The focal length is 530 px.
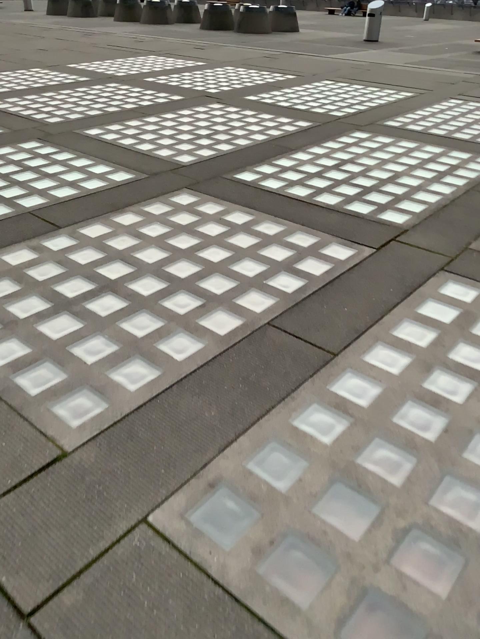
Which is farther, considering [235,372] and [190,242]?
[190,242]

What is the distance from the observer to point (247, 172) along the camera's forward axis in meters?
4.57

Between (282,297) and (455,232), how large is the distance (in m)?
1.52

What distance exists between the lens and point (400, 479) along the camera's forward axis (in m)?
1.78

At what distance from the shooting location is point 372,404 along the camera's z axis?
6.91 feet

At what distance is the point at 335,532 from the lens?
160 cm

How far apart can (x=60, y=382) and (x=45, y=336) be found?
36 cm

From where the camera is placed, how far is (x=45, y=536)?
1552mm

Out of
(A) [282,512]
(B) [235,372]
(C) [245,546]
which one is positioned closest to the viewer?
(C) [245,546]

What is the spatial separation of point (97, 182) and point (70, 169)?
404 millimetres

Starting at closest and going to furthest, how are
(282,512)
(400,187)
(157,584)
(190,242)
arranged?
(157,584)
(282,512)
(190,242)
(400,187)

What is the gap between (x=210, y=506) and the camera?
1.67 meters

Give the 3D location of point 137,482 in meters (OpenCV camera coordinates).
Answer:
(-0.33, 0.55, 1.73)

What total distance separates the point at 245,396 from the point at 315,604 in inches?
33.4

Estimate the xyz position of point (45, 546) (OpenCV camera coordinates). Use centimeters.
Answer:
(-56, 67, 152)

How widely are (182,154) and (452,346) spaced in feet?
11.1

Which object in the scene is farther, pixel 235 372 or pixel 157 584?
pixel 235 372

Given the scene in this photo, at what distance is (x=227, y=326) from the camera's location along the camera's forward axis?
2543mm

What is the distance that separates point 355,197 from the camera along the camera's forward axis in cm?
413

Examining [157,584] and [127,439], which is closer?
[157,584]

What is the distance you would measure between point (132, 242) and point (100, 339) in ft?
3.54

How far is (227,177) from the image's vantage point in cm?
447

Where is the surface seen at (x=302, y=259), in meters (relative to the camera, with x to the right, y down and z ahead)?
(0.38, -0.32, 3.19)
